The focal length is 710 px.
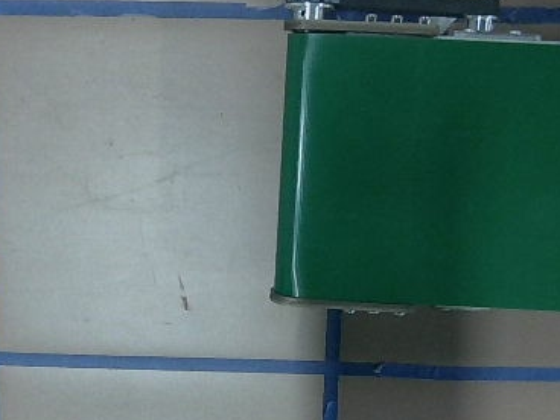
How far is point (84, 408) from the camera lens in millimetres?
494

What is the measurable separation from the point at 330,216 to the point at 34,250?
0.211 m

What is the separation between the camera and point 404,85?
383 mm

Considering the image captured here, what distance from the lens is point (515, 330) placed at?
0.485 m

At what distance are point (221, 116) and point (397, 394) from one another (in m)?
0.227

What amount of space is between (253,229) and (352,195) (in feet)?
0.323

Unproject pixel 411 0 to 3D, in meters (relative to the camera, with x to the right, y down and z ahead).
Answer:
(0.072, -0.114, 0.389)

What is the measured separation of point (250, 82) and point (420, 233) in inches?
5.80

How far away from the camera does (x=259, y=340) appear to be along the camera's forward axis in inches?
19.10

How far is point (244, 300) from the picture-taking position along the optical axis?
48.0 centimetres

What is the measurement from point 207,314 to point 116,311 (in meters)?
0.063

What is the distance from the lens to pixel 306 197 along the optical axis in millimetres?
394

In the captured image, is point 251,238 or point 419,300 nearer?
point 419,300

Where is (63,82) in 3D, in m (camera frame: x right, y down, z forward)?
(-0.140, -0.082, 0.453)

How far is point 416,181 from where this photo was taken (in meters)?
0.394

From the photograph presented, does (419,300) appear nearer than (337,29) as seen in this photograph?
No

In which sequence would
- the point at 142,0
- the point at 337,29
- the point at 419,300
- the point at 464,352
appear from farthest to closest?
1. the point at 464,352
2. the point at 142,0
3. the point at 419,300
4. the point at 337,29

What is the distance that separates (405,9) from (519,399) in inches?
11.01

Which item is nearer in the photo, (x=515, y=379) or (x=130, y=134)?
(x=130, y=134)

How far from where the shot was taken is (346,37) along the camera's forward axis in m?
0.377

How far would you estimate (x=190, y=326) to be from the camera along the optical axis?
19.02 inches

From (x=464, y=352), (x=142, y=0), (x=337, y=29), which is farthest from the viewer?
(x=464, y=352)

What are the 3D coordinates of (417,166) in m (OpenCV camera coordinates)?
(0.076, -0.024, 0.392)
